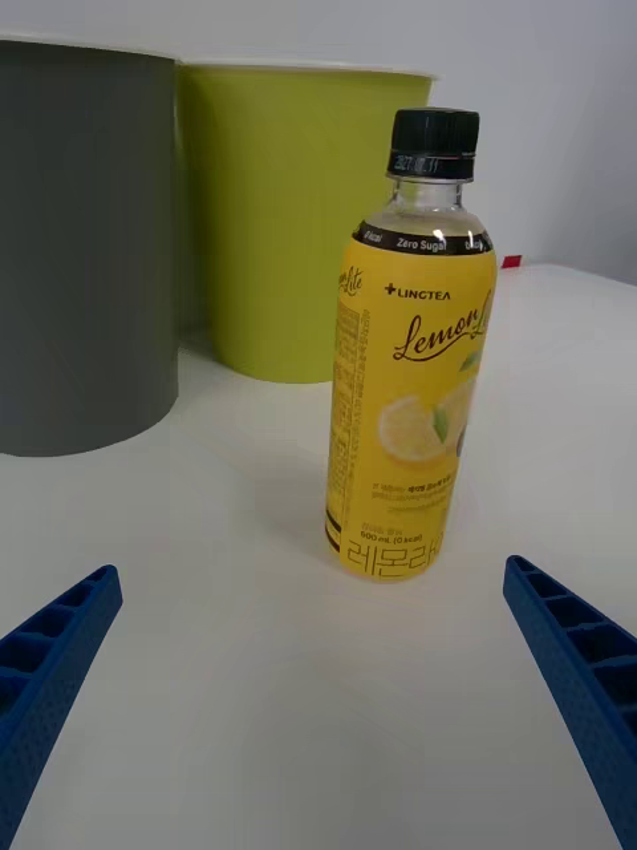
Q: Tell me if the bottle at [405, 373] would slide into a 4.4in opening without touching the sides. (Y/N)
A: Y
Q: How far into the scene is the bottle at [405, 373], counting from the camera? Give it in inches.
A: 8.0in
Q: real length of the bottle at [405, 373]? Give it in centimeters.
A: 20.3cm
